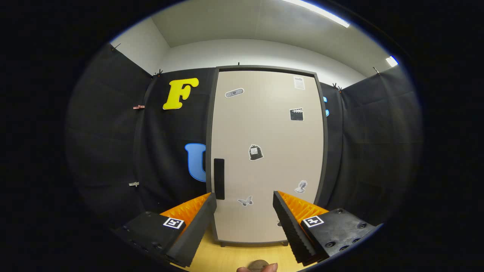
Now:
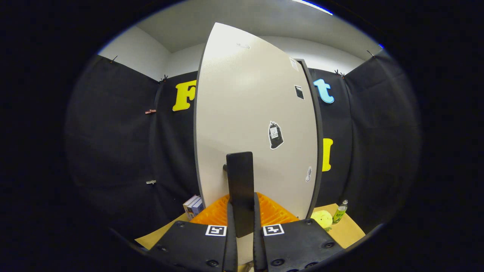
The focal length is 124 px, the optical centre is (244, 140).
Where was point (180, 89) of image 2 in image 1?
[173, 86]
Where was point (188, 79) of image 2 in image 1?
[184, 77]
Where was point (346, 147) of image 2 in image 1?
[335, 160]
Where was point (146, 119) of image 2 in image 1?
[133, 115]
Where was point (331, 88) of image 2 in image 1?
[327, 101]
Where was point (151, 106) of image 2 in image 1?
[140, 101]
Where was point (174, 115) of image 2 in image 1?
[164, 113]
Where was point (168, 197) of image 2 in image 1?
[152, 201]
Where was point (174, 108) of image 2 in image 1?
[164, 107]
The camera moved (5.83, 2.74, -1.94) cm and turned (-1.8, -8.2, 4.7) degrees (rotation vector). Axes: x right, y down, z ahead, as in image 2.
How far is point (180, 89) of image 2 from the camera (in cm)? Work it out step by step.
Same point in image 1: (173, 86)
Lens distortion: too large to triangulate
Estimated depth ≈ 94.0 cm
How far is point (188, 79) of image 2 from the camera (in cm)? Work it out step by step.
Same point in image 1: (184, 77)
Lens distortion: too large to triangulate
Estimated depth ≈ 93.8 cm
